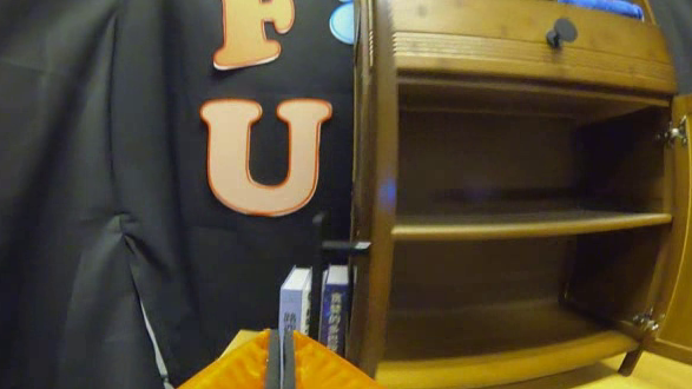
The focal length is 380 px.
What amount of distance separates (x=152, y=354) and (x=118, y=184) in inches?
19.95

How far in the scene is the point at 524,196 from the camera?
0.751m

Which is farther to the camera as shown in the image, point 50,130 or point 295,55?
point 295,55

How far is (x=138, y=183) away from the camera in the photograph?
75.9cm

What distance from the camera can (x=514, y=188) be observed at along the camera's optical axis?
0.747 m

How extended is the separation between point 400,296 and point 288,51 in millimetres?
666

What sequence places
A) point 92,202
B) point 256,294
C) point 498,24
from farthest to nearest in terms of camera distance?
point 256,294 > point 92,202 > point 498,24

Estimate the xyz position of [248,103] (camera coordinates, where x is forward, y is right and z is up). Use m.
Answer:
(0.791, -0.215, 0.229)

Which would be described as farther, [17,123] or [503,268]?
[503,268]

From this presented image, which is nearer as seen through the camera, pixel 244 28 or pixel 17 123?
pixel 17 123

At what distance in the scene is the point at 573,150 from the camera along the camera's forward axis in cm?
73.2

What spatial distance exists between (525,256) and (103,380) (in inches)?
39.54

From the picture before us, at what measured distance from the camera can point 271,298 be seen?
875 mm

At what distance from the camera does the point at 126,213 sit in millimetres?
767

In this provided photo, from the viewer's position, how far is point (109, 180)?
73.5cm

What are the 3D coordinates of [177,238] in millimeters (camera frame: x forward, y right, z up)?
(826, -393, -128)

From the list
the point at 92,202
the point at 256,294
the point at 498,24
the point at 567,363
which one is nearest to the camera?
the point at 498,24

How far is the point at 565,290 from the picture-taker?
2.583ft

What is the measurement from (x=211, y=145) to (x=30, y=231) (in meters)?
0.453

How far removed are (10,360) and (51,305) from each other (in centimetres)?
16.6

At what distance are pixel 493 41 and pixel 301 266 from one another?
0.671 m

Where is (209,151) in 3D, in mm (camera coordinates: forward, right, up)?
(810, -309, 107)

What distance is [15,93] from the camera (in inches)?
16.70
